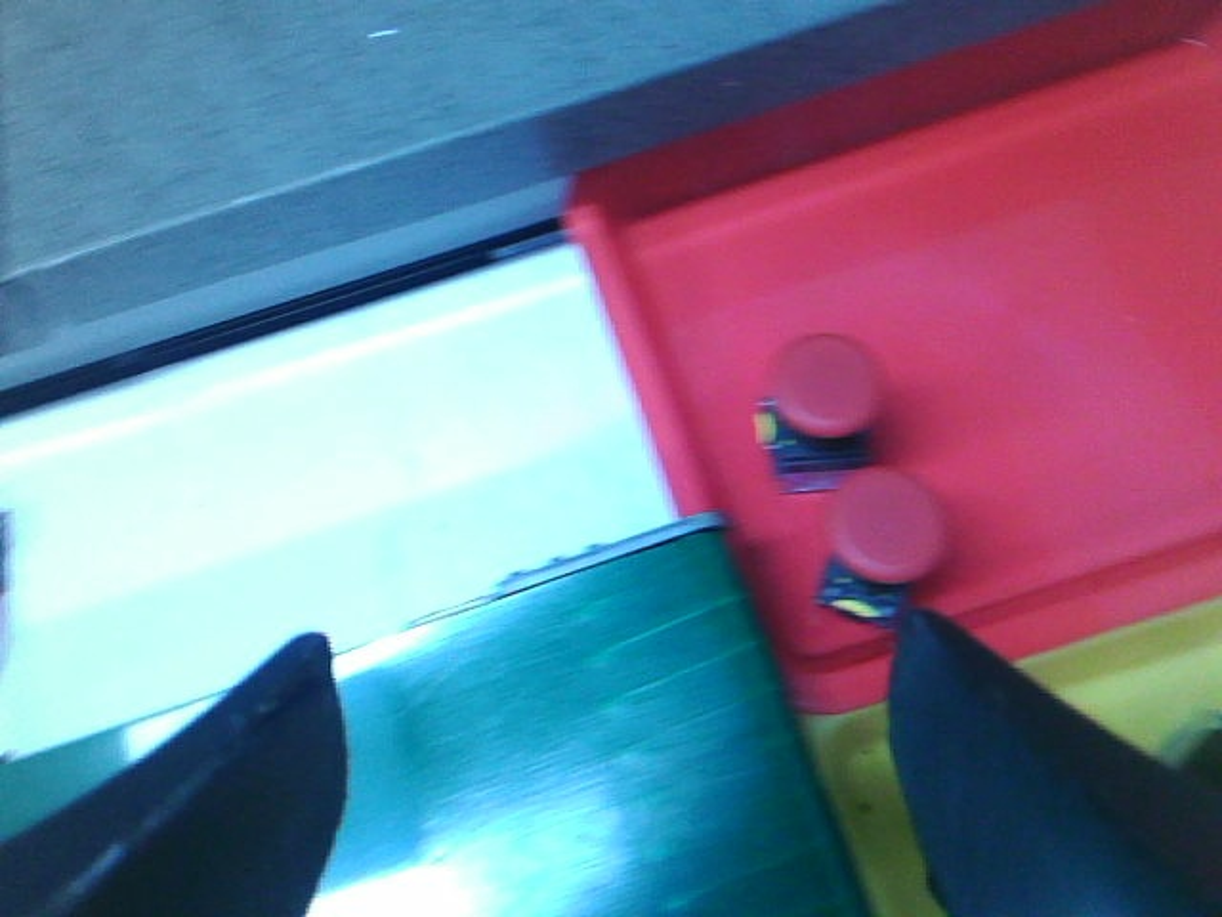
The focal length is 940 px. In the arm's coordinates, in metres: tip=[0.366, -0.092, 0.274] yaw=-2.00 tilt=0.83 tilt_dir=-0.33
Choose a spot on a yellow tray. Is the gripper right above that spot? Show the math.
Yellow tray: at (1148, 679)
Spot straight below the gripper: (695, 823)
Offset right in the image ≈ 0.161 m
Offset up in the image ≈ 0.049 m
Image right, in the arm's axes = (cos(yaw), sin(yaw)) = (cos(-2.00), sin(-2.00)) = (-0.416, -0.909)
Image up, in the arm's axes = (-sin(yaw), cos(yaw)) = (0.909, -0.416)
Move = offset right * image right + offset up * image up = 0.161 * (-0.416, -0.909) + 0.049 * (0.909, -0.416) = (-0.022, -0.167) m
New position = tip + move = (0.366, -0.092) + (-0.022, -0.167) = (0.344, -0.259) m
Distance to move = sqrt((-0.022)^2 + (-0.167)^2) = 0.168 m
Lined up (within 0.02 m)? 0.168 >= 0.02, so no
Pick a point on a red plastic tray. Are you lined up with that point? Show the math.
Red plastic tray: at (1020, 253)
Spot straight below the gripper: (695, 823)
Offset right in the image ≈ 0.149 m
Offset up in the image ≈ 0.229 m
Image right, in the arm's axes = (cos(yaw), sin(yaw)) = (cos(-2.00), sin(-2.00)) = (-0.416, -0.909)
Image up, in the arm's axes = (-sin(yaw), cos(yaw)) = (0.909, -0.416)
Move = offset right * image right + offset up * image up = 0.149 * (-0.416, -0.909) + 0.229 * (0.909, -0.416) = (0.146, -0.231) m
New position = tip + move = (0.366, -0.092) + (0.146, -0.231) = (0.512, -0.323) m
Distance to move = sqrt(0.146^2 + (-0.231)^2) = 0.273 m
Lined up (within 0.02 m)? 0.273 >= 0.02, so no
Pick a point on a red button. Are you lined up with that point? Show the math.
Red button: at (884, 520)
Spot straight below the gripper: (695, 823)
Offset right in the image ≈ 0.064 m
Offset up in the image ≈ 0.084 m
Image right, in the arm's axes = (cos(yaw), sin(yaw)) = (cos(-2.00), sin(-2.00)) = (-0.416, -0.909)
Image up, in the arm's axes = (-sin(yaw), cos(yaw)) = (0.909, -0.416)
Move = offset right * image right + offset up * image up = 0.064 * (-0.416, -0.909) + 0.084 * (0.909, -0.416) = (0.050, -0.093) m
New position = tip + move = (0.366, -0.092) + (0.050, -0.093) = (0.416, -0.185) m
Distance to move = sqrt(0.050^2 + (-0.093)^2) = 0.106 m
Lined up (within 0.02 m)? 0.106 >= 0.02, so no
